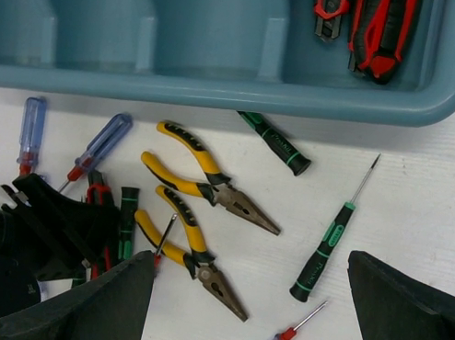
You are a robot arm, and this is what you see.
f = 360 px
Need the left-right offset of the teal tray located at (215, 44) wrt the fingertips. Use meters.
That's 0.032 meters to the left.
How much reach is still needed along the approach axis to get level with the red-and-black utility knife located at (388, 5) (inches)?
That'd be 7.7 inches.
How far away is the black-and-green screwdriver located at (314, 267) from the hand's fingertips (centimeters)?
Distance is 18.2 centimeters.
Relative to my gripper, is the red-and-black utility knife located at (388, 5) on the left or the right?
Should be right.
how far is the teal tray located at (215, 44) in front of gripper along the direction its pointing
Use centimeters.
25.7 centimeters.
